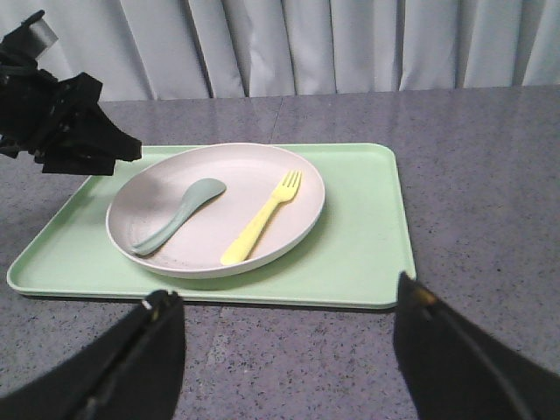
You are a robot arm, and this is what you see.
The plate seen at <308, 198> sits 0.47 m from the camera.
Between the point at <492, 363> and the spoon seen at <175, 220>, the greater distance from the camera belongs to the spoon seen at <175, 220>.
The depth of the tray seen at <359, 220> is 0.45 m.
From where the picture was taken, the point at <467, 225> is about 0.43 m away.
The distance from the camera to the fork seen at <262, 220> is 0.44 m.
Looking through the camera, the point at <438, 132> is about 0.59 m away.
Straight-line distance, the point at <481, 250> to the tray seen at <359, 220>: 0.12 m.
